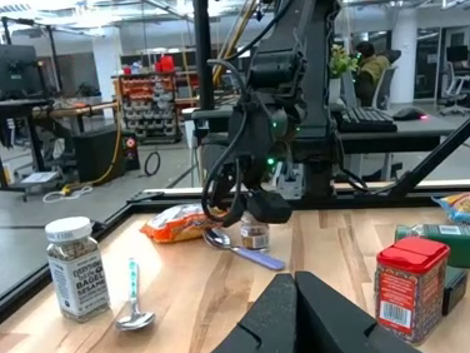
If the lid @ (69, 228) were shoved straight toward the light-blue handle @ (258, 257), which way would it slide in the camera's view, left or right?
Answer: right
To narrow the gap between the light-blue handle and the lid by nudging only the lid, which side of the lid do you touch, right or left, in the camera's view?
Answer: left
